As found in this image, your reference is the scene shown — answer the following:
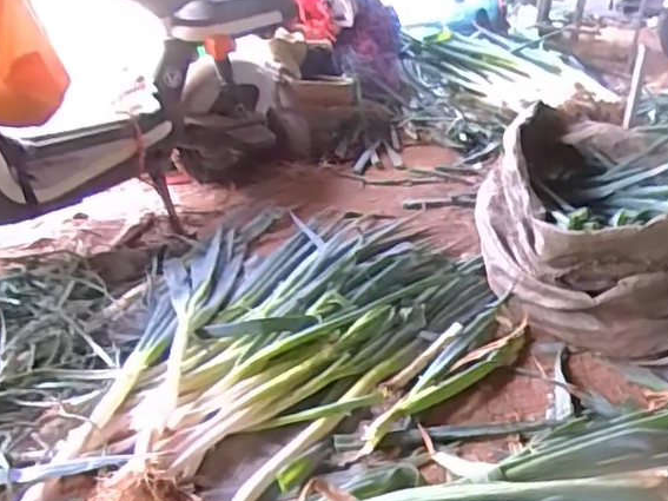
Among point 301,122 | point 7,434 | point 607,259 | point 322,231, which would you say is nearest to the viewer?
point 7,434

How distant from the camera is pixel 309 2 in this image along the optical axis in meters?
2.552

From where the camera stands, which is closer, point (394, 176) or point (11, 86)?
point (11, 86)

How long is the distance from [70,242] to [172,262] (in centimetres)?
32.4

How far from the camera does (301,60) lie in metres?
2.579

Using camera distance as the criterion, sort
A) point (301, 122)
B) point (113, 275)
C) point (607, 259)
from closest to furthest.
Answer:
1. point (607, 259)
2. point (113, 275)
3. point (301, 122)

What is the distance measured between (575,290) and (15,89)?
112.4 centimetres

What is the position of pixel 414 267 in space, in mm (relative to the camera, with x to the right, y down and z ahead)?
(195, 40, 1666)

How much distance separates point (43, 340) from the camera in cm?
138.0

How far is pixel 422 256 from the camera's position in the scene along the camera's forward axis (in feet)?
5.607

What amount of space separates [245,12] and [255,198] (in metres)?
0.518

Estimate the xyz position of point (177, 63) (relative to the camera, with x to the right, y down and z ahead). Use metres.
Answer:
(-0.412, -0.498, 1.929)

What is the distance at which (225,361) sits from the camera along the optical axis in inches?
52.90

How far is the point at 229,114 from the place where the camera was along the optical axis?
2.043 metres

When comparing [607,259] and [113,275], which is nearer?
[607,259]

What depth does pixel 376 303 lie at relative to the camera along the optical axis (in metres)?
1.500

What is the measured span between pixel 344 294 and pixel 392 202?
65.0 centimetres

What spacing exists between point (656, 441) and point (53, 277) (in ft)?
4.115

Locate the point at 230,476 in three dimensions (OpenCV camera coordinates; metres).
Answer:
(-0.163, 0.359, 1.110)

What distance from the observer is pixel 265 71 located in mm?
2218

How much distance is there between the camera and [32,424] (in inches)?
46.70

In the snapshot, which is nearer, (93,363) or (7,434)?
(7,434)

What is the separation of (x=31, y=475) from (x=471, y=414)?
746 millimetres
